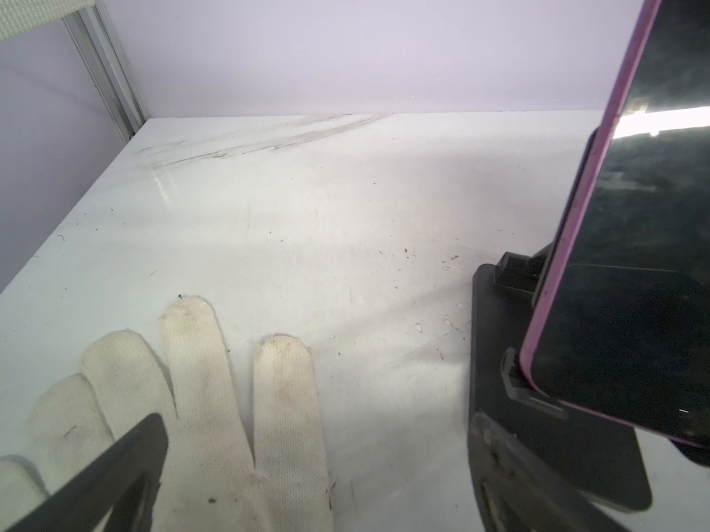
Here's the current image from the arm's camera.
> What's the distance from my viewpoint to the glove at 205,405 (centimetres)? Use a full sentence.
The z-distance from the camera to the glove at 205,405 is 14.8 centimetres.
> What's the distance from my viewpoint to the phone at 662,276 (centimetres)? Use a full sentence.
The z-distance from the camera to the phone at 662,276 is 10.9 centimetres.
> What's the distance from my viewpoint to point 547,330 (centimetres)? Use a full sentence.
The z-distance from the camera to point 547,330 is 11.5 centimetres.
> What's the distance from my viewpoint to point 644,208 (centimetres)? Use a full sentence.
The z-distance from the camera to point 644,208 is 10.7 centimetres.
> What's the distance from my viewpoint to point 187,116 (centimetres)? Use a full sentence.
The z-distance from the camera to point 187,116 is 39.3 centimetres.
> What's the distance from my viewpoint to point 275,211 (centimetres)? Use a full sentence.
The z-distance from the camera to point 275,211 is 25.5 centimetres.
